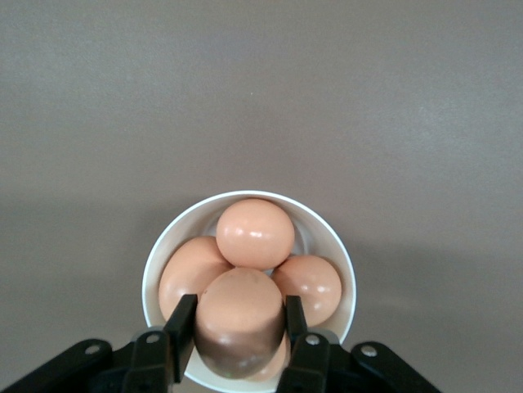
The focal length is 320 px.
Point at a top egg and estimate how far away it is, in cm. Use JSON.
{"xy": [255, 229], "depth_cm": 16.4}
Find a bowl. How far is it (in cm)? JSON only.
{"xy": [316, 239], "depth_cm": 18.8}
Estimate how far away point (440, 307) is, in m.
0.225
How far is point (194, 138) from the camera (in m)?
0.211
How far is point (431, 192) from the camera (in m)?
0.217
